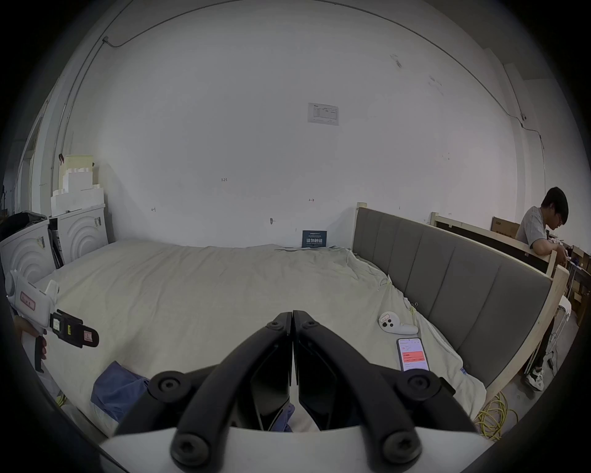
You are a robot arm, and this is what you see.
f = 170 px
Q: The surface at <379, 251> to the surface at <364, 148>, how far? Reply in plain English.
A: It comes to 786mm.
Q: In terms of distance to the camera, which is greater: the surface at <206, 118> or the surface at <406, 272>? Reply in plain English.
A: The surface at <206, 118> is the farther one.
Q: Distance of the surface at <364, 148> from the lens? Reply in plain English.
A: The camera is 1115mm from the surface at <364, 148>.
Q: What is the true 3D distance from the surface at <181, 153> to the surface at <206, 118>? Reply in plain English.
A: Looks like 314mm.
